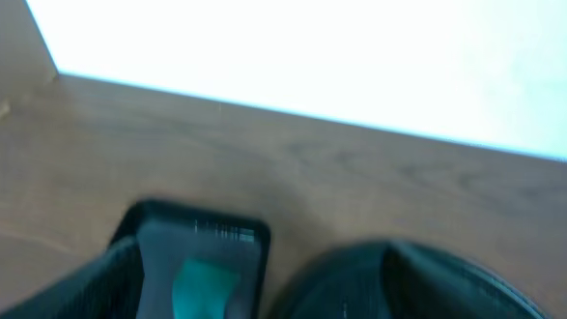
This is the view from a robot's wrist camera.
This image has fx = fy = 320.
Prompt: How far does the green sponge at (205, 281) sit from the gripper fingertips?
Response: 291 millimeters.

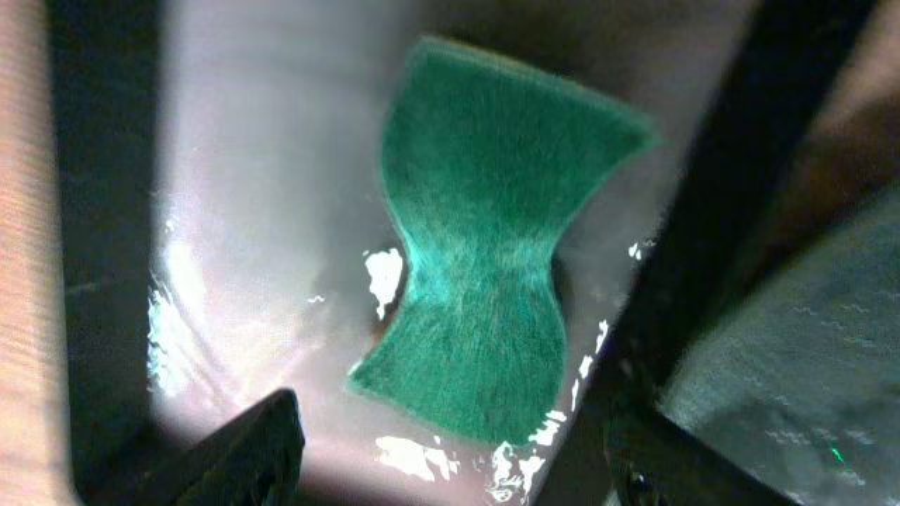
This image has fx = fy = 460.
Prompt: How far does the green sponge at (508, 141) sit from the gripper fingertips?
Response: 68 millimeters.

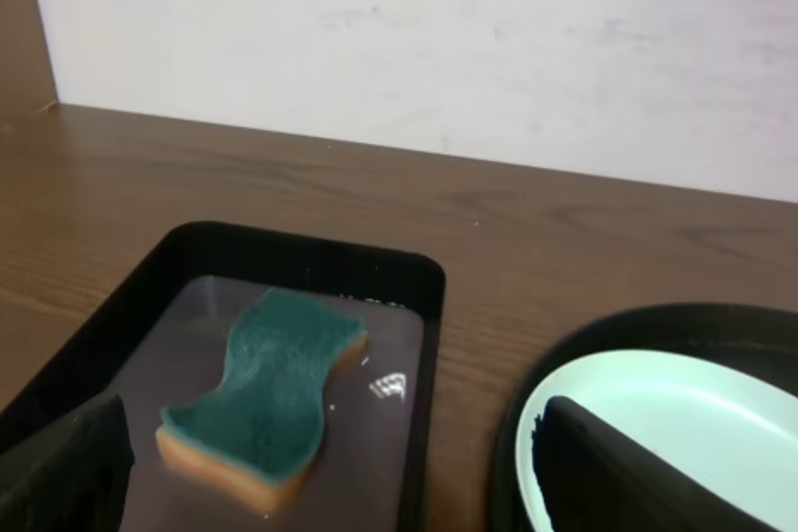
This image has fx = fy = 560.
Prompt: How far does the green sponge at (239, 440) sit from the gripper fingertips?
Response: 171 millimeters.

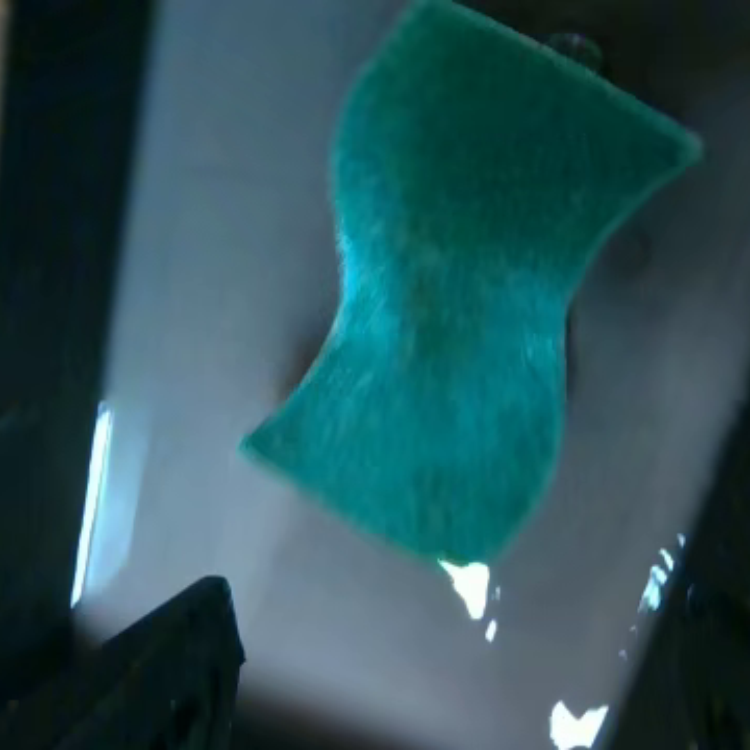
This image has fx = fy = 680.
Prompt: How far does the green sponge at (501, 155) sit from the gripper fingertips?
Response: 92 millimeters.

